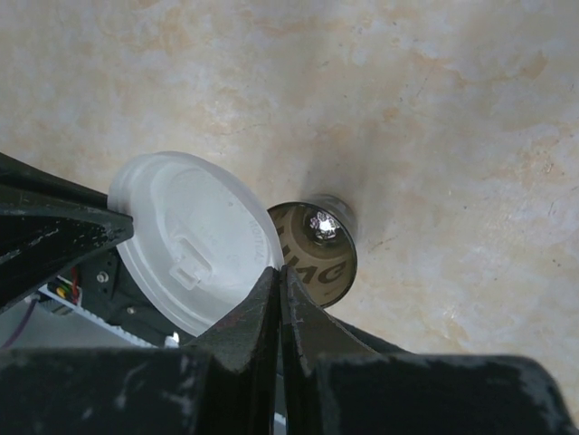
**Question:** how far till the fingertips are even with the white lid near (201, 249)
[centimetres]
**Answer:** 2.4 centimetres.

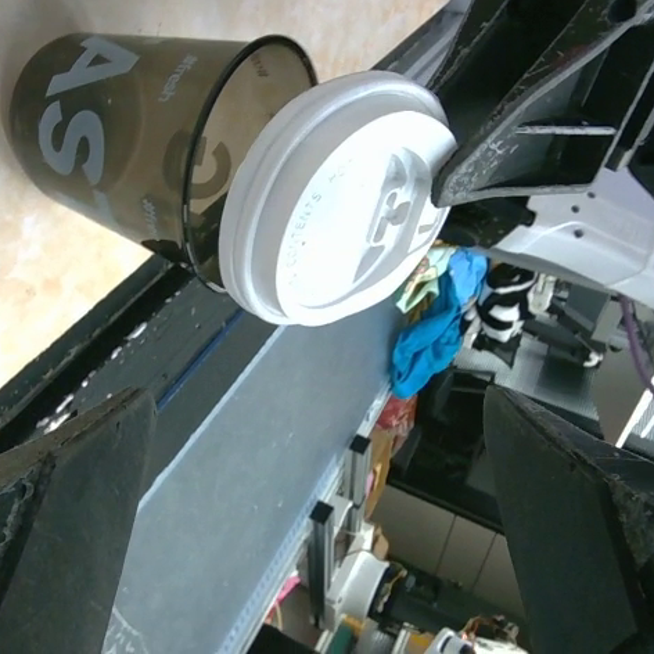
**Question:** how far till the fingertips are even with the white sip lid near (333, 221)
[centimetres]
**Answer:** 5.4 centimetres.

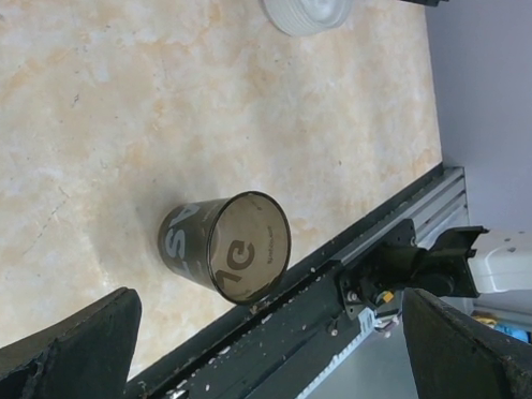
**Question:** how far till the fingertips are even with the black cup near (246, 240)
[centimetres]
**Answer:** 18.3 centimetres.

